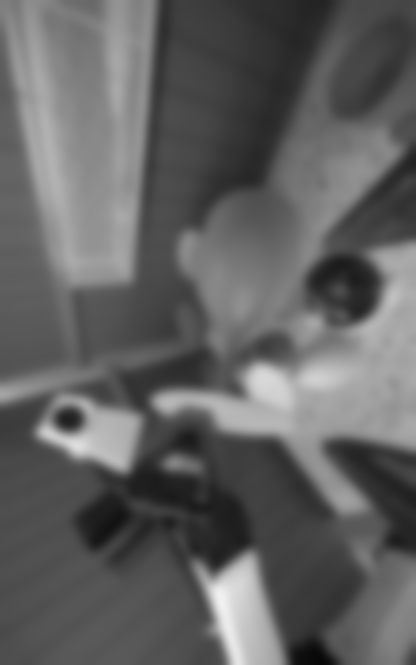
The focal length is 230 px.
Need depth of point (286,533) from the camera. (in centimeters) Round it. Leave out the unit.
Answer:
66
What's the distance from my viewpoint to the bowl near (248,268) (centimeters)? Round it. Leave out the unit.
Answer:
15
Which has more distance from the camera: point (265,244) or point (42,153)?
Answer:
point (42,153)
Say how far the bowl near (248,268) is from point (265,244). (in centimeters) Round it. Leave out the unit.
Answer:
2
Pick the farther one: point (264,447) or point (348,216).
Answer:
point (264,447)
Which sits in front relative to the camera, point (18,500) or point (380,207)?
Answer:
point (380,207)
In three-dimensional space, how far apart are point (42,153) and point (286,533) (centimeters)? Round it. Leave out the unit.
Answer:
99
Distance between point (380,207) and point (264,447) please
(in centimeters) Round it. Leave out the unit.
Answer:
85
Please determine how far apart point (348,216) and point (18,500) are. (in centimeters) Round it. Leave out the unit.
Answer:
79
